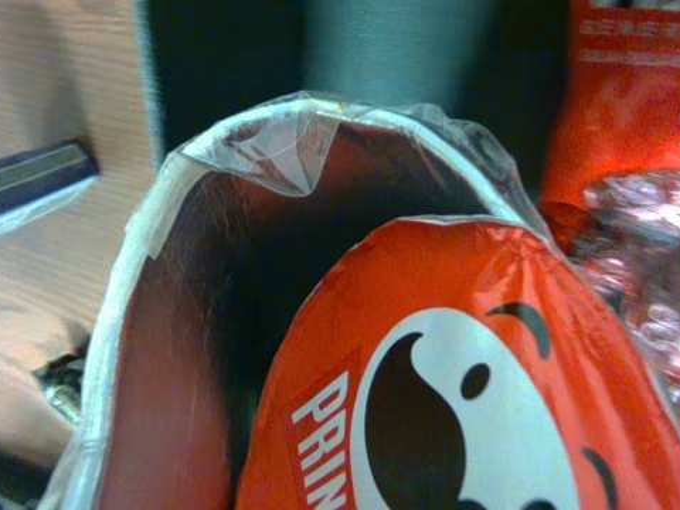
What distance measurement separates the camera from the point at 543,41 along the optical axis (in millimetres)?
130

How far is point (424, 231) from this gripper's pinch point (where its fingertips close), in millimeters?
41

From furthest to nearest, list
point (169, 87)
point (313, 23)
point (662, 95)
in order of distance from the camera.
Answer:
1. point (169, 87)
2. point (313, 23)
3. point (662, 95)

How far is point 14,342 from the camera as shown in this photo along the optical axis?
0.34 metres

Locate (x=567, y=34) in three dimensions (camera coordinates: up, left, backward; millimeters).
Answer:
(63, -65, -127)

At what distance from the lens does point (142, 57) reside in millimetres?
187

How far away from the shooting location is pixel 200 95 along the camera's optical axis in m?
0.18

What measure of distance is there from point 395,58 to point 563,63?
0.05 meters

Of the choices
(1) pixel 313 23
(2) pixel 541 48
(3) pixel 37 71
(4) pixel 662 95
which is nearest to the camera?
(4) pixel 662 95

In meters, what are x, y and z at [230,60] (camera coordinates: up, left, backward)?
(0.072, 0.041, -0.173)

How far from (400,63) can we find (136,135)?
124mm

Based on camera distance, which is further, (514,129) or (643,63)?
(514,129)

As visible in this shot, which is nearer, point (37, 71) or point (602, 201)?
point (602, 201)

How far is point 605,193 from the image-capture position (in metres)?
0.12

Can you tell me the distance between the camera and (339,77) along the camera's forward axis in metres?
0.16

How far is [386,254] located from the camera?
3.46 inches

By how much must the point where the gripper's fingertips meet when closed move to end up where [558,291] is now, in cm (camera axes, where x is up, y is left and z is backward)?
(2.9, -2.7, 2.7)

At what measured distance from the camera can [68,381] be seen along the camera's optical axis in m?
0.29

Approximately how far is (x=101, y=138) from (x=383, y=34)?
142 mm

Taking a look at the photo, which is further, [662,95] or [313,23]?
[313,23]

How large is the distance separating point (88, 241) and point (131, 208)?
0.142 feet

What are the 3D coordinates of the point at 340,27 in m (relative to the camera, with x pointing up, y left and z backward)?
(0.074, 0.000, -0.150)

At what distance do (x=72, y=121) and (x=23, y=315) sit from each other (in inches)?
6.48

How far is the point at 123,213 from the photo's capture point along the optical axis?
9.16 inches

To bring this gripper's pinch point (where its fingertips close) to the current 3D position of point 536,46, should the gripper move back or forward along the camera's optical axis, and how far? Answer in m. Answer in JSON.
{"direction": "forward", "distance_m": 0.037}

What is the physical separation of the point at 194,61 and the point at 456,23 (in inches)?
3.96

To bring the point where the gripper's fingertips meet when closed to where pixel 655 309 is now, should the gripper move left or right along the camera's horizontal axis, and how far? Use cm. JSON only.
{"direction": "right", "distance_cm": 7.7}
